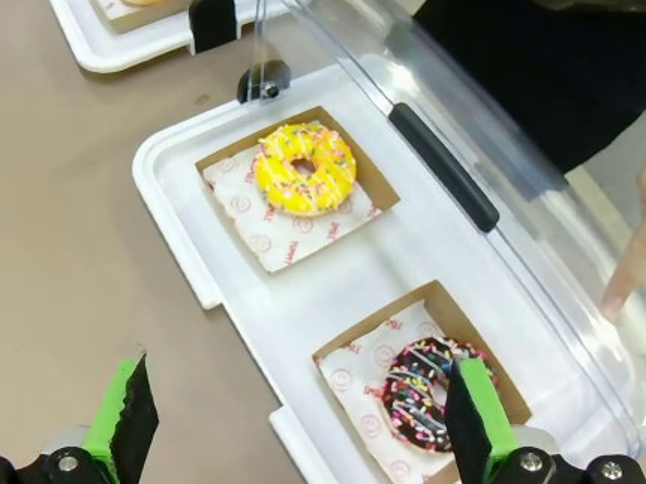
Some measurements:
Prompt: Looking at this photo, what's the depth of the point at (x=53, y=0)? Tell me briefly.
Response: It's roughly 564 millimetres from the lens.

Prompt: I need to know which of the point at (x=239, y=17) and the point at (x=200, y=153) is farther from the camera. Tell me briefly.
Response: It would be the point at (x=239, y=17).

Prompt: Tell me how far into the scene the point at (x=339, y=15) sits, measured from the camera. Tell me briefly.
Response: The point at (x=339, y=15) sits about 381 millimetres away.

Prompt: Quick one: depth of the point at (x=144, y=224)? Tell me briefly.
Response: Roughly 483 millimetres from the viewpoint.

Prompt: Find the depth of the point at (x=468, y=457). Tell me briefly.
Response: I'd estimate 122 millimetres.

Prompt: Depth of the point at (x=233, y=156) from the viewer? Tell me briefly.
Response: I'd estimate 511 millimetres.

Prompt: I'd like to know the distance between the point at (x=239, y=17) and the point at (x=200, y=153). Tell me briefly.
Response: roughly 192 millimetres

